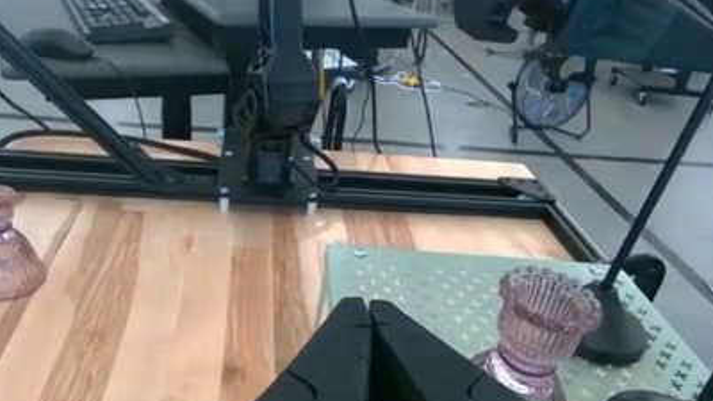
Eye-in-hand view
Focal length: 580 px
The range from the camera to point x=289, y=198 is 72 cm.
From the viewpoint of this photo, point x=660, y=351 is 36 cm away.
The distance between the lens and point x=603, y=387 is 32 cm.
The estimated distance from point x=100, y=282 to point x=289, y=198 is 25 cm.
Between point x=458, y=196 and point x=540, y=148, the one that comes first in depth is point x=458, y=196.
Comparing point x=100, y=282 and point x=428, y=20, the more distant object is point x=428, y=20.
